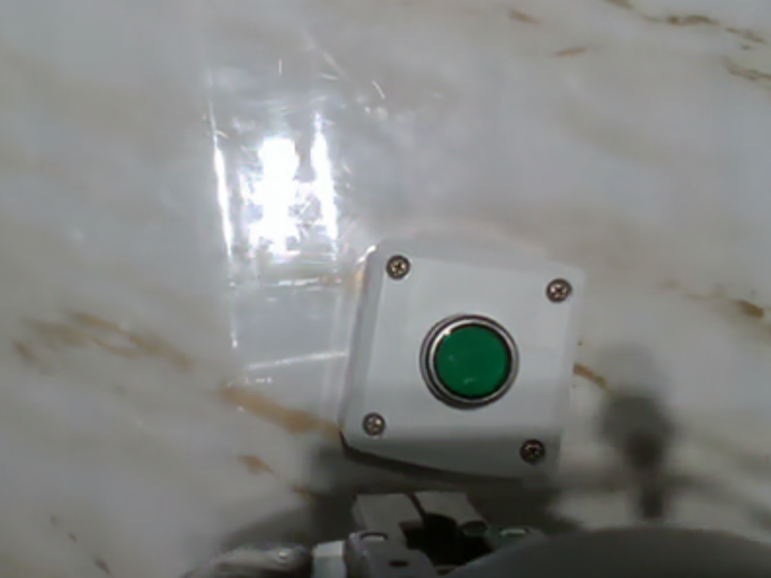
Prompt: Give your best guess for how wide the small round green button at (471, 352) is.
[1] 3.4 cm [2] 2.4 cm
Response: [2]

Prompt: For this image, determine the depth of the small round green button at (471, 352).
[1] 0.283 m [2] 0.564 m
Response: [1]

